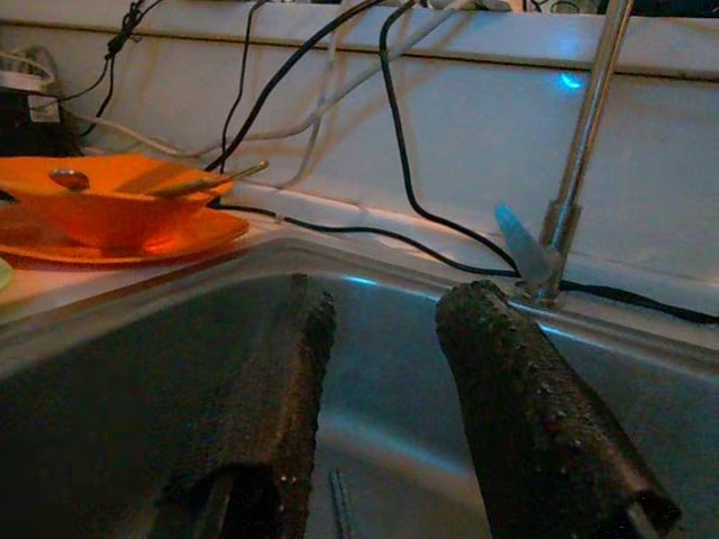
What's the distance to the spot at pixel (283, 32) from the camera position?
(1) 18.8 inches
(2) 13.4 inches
1
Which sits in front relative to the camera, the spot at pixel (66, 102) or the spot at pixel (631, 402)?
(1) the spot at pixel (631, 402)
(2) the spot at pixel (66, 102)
1
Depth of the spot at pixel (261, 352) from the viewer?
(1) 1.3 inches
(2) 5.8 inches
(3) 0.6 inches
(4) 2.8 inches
4
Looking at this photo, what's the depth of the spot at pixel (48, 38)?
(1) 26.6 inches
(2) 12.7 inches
1
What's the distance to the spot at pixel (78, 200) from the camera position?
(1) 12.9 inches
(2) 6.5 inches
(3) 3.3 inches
1
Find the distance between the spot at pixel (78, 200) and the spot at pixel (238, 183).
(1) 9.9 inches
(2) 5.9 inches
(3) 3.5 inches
1
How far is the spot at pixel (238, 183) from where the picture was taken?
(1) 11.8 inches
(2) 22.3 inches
2
